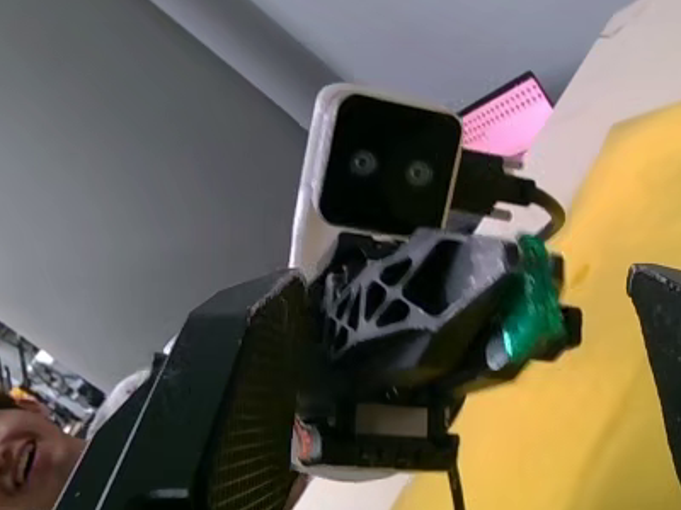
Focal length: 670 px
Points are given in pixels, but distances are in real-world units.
From pixel (x=455, y=165) to pixel (x=383, y=410) it is 3.3 inches.
In this image, the depth of pixel (x=448, y=218) is roughly 8.8 inches.
Comparing how far the green fuse @ (x=532, y=310) and pixel (x=380, y=208) are from the camera, the nearer is the green fuse @ (x=532, y=310).
The direct distance between pixel (x=448, y=218) and the green fuse @ (x=532, y=310) works out to 4.9 inches.
From the camera, pixel (x=455, y=165) is more distant than pixel (x=661, y=385) by 4.6 inches.
Between pixel (x=383, y=410) and pixel (x=513, y=298), the one that comes first in depth is pixel (x=513, y=298).
Pixel (x=492, y=325) lies at a distance from pixel (x=661, y=385) of about 1.1 inches.
In camera coordinates, pixel (x=492, y=325) has a depth of 4.4 inches.
